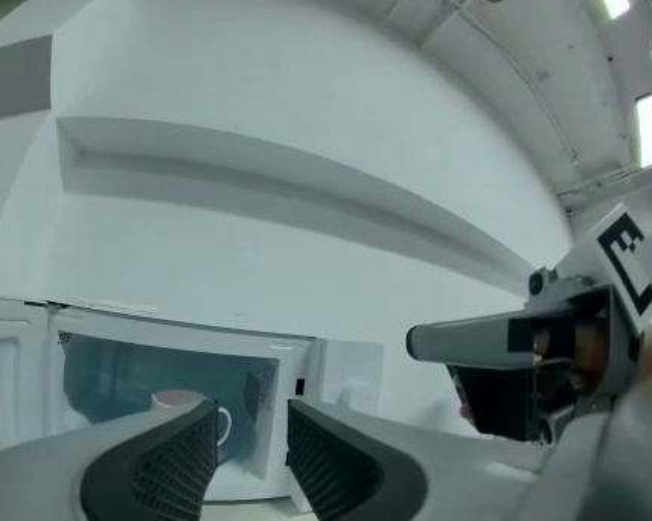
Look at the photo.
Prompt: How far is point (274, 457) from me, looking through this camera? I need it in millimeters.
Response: I'd say 234 mm.

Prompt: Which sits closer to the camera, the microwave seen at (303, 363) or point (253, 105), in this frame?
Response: I'd say the microwave seen at (303, 363).

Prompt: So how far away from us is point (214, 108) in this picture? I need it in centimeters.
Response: Approximately 51 cm.

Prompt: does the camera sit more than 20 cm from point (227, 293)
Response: Yep.

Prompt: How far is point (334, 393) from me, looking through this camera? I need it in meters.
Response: Maybe 0.26 m.

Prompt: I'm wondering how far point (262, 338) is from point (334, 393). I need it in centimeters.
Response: Somewhere around 11 cm.

